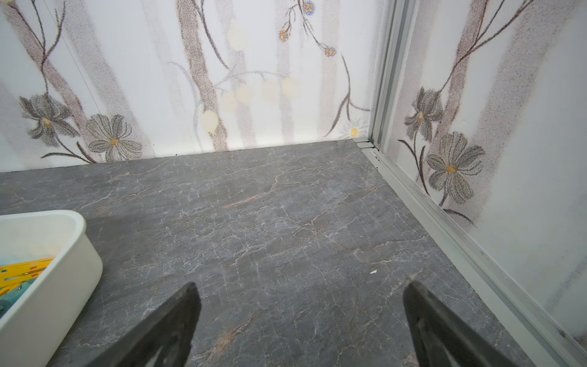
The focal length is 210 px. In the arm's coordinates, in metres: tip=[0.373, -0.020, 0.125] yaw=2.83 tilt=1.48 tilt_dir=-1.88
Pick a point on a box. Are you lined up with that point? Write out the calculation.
Box: at (63, 279)
Where the gripper would land if lowered straight down: below the image
Gap right in the image: about -0.200 m
Gap up in the image: about 0.049 m
Image right, in the arm's axes = (cos(yaw), sin(yaw)) = (cos(2.83), sin(2.83)) = (-0.952, 0.307)
Image up, in the arm's axes = (-sin(yaw), cos(yaw)) = (-0.307, -0.952)
Move = gap right * image right + gap up * image up = -0.200 * (-0.952, 0.307) + 0.049 * (-0.307, -0.952) = (0.175, -0.108) m
Target = tip + move = (0.373, -0.020) + (0.175, -0.108) = (0.548, -0.128) m
Distance to move = sqrt(0.175^2 + (-0.108)^2) = 0.206 m
Lined up (within 0.02 m)? 0.206 >= 0.02, so no
